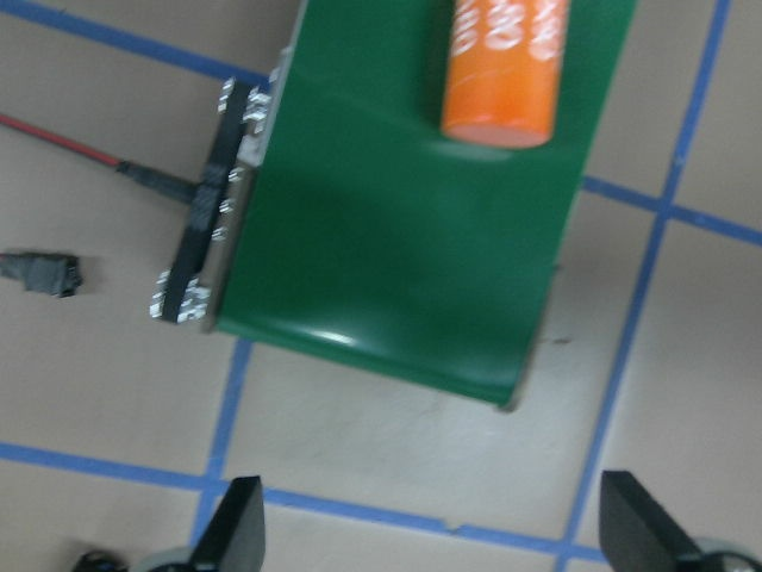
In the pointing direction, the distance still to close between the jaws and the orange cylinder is 89 mm.
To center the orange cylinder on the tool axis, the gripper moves 38 mm right and 151 mm up.
